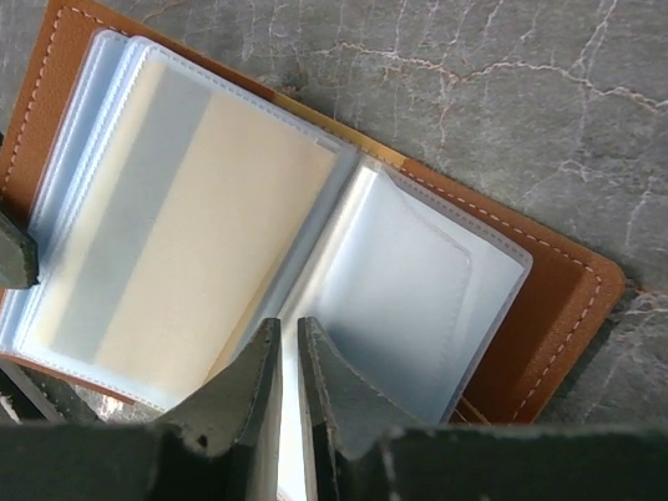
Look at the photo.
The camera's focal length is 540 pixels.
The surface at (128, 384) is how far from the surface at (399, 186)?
I get 3.7 inches.
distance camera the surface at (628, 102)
Approximately 4.6 inches.
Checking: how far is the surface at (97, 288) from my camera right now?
The camera is 5.5 inches from the surface at (97, 288).
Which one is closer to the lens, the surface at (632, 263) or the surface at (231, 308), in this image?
Looks like the surface at (632, 263).
